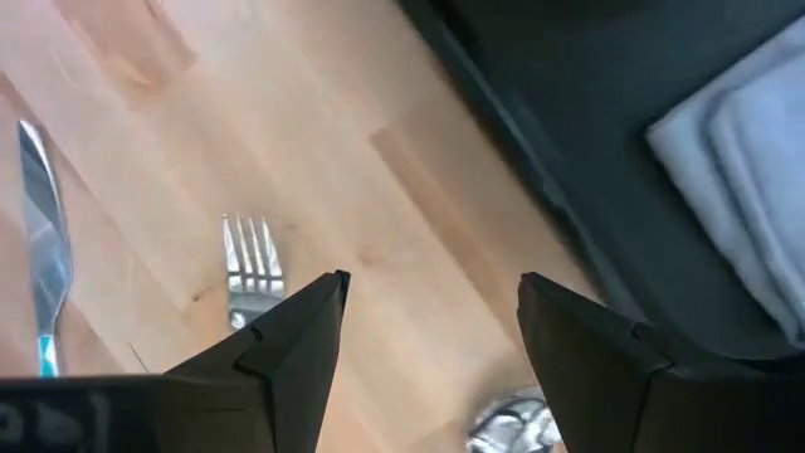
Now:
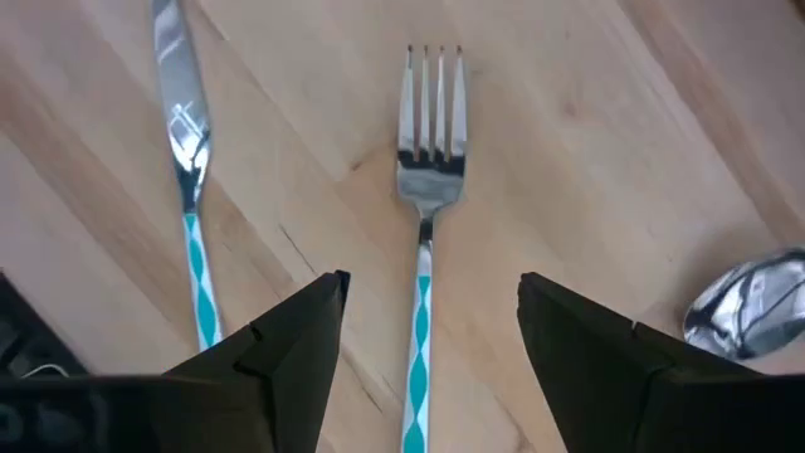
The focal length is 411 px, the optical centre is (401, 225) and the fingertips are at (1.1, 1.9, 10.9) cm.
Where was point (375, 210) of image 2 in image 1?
[211, 335]
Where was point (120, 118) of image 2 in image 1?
out of view
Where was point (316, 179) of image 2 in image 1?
[163, 308]
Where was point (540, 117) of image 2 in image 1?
[342, 263]
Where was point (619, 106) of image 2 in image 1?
[404, 258]
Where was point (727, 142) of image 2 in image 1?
[488, 292]
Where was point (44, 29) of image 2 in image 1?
out of view
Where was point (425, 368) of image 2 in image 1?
out of view
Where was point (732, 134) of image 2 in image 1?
[491, 286]
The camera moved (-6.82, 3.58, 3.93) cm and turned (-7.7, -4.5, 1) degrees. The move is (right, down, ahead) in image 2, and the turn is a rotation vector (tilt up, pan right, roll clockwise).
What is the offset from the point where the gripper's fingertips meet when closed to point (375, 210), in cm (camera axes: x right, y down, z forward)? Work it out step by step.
In image 1: (211, 335)
Lens distortion: small
Corrected for the turn = (211, 335) rotated by (7.7, 4.5, -1) degrees = (255, 278)
Parallax in x = 255 − 375 = -120 px
Pixels from centre = 255 − 401 = -146 px
Depth = (focal length × move right − pixels from centre × move ahead) ÷ parallax = (411 × (-6.82) − (-146) × 3.93) ÷ (-120) = (-2803.02 − (-573.78)) ÷ (-120) = -2229.24 ÷ (-120) = 18.6 cm
Right of the camera = (x − centre x) × depth ÷ focal length = (375 − 401) × 18.6 ÷ 411 = -1.2 cm
Down from the camera = (y − centre y) × depth ÷ focal length = (210 − 225) × 18.6 ÷ 411 = -0.7 cm
From the fingertips = (right, down, depth) − fingertips = (-1.2, -0.7, 18.6) − (1.1, 1.9, 10.9) = (-2.3, -2.6, 7.7) cm
If I closed now, would that point be between the fingertips? no
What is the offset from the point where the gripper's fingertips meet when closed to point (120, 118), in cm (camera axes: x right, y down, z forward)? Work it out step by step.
In image 1: out of view, so can't triangulate
Depth ≈ 19.2 cm
Right of the camera ≈ -13.3 cm
Down from the camera ≈ -5.1 cm
From the fingertips = (right, down, depth) − fingertips = (-13.3, -5.1, 19.2) − (1.1, 1.9, 10.9) = (-14.4, -7.0, 8.3) cm
If I closed now, would that point be between the fingertips? no
